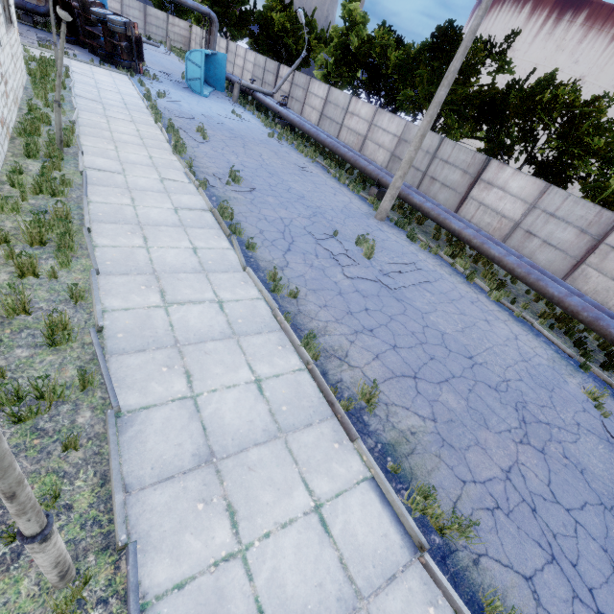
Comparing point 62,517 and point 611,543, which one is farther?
point 611,543

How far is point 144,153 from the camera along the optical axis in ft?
35.8

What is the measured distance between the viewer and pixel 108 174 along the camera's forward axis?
8.87 meters

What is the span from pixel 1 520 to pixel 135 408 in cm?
148

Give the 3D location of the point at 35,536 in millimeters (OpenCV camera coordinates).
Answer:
(-1710, 1445, 1931)

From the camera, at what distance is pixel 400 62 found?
1939 centimetres

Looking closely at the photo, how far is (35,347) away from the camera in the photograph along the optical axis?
4250mm

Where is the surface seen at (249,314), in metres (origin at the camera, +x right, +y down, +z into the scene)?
(-1.16, 0.15, 6.22)

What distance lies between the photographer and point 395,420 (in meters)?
5.34

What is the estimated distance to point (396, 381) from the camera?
611 centimetres

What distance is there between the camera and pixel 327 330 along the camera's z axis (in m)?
6.64

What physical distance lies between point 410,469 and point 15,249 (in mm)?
7689

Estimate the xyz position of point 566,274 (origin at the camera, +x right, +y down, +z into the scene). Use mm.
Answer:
(10520, -1303, 12445)

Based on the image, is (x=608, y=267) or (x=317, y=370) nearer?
(x=317, y=370)

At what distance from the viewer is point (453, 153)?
15.7 m

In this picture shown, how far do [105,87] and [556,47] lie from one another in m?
85.6

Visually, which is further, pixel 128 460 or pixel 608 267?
pixel 608 267

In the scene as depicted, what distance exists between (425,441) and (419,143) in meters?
11.3

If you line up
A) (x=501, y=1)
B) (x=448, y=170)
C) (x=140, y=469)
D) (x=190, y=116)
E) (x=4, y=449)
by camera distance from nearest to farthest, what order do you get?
(x=4, y=449) → (x=140, y=469) → (x=448, y=170) → (x=190, y=116) → (x=501, y=1)

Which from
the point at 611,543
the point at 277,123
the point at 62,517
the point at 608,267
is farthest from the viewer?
the point at 277,123

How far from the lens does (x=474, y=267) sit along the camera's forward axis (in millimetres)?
13242

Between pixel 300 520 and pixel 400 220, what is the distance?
41.9 ft

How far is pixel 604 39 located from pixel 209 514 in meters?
95.1
